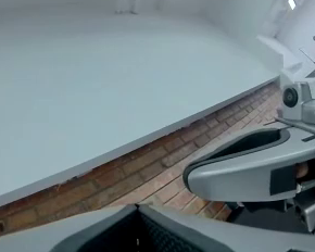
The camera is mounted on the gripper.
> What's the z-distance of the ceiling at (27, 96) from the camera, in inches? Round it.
about 21 in
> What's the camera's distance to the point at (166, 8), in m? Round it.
about 2.05 m
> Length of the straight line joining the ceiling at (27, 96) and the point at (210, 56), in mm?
about 1412 mm
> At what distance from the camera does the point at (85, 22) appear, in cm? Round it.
about 111 cm
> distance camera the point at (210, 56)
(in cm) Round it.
about 140 cm
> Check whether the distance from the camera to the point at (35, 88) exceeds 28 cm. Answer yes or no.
yes
